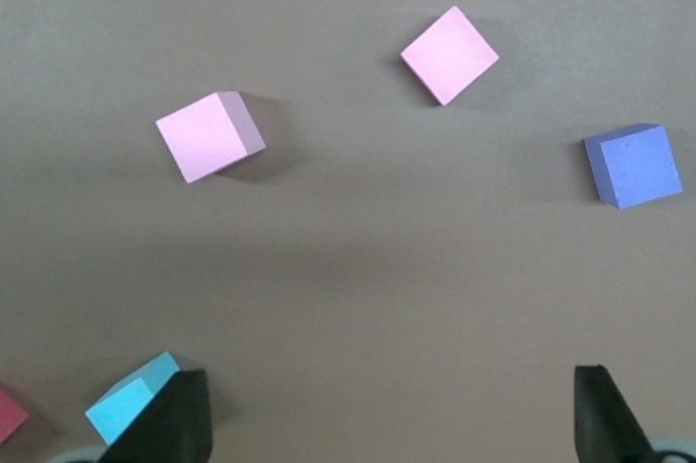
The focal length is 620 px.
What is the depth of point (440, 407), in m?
0.613
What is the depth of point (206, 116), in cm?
52.0
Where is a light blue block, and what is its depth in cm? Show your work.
Pixel: (632, 162)
Opposite edges: (623, 129), (643, 201)
Apparent size = sqrt((643 - 623)^2 + (201 - 129)^2) = 75 px
Actual size: about 6.5 cm
Distance = focal length * actual size / apparent size = 620 * 6.5 / 75 = 53.7 cm
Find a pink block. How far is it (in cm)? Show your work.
Pixel: (451, 52)
Opposite edges: (421, 79), (477, 32)
Apparent size = sqrt((477 - 421)^2 + (79 - 32)^2) = 73 px
Actual size: about 6.1 cm
Distance = focal length * actual size / apparent size = 620 * 6.1 / 73 = 51.8 cm
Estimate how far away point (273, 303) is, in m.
0.601
